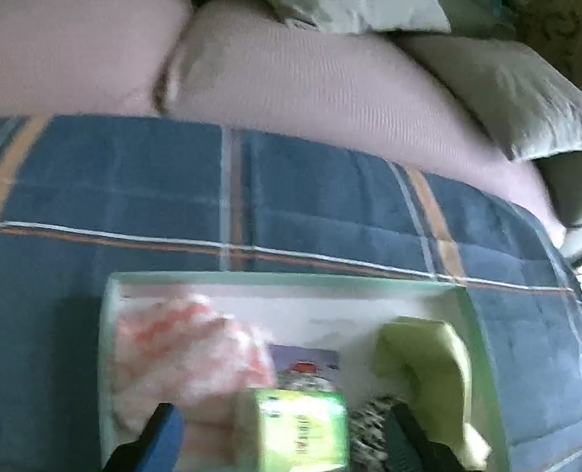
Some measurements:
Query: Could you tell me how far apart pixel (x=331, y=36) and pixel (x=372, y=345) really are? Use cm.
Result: 57.6 centimeters
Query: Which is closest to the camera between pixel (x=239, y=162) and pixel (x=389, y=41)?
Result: pixel (x=239, y=162)
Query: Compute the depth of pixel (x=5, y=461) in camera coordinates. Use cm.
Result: 13.8 centimeters
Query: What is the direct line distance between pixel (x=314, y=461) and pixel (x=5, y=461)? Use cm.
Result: 19.5 centimeters
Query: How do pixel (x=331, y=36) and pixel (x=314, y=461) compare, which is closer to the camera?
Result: pixel (x=314, y=461)
